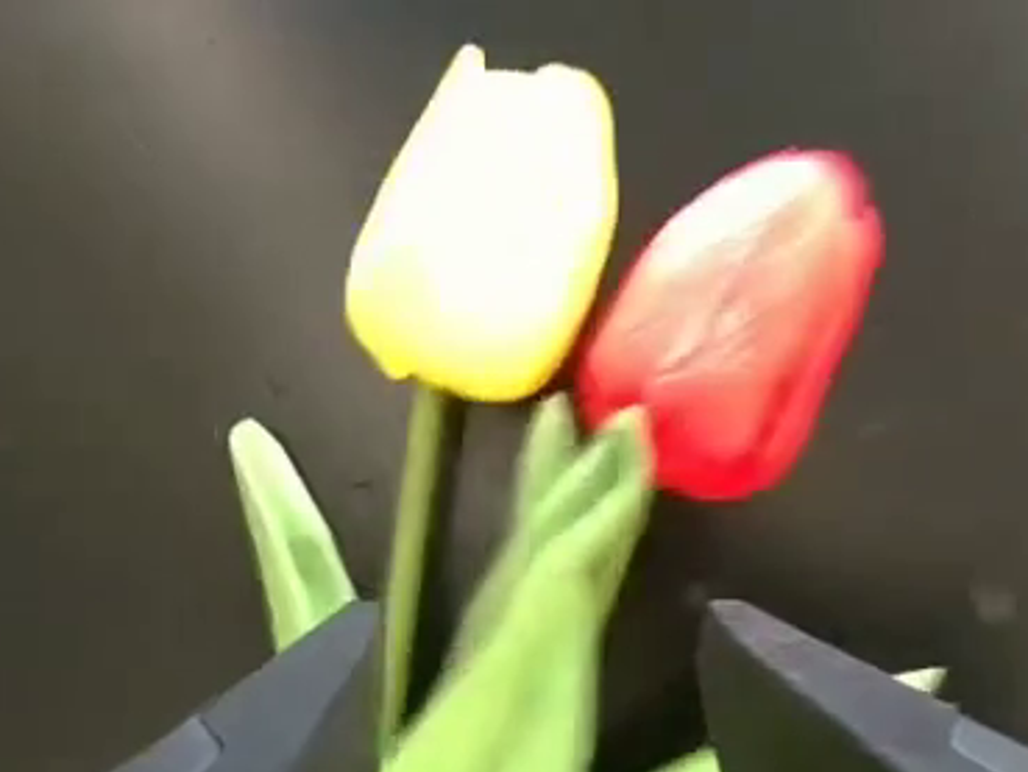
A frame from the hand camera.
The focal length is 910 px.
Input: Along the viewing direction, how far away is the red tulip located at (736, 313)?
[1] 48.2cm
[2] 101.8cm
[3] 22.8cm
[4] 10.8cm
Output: [4] 10.8cm
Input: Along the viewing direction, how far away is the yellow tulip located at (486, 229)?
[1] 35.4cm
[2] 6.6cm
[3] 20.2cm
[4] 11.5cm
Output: [4] 11.5cm
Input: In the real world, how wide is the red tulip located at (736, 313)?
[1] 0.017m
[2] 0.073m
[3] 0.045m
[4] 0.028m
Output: [4] 0.028m
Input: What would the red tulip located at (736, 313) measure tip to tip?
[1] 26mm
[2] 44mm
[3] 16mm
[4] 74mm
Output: [2] 44mm
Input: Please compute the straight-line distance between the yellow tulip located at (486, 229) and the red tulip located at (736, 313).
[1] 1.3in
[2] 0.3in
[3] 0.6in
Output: [1] 1.3in
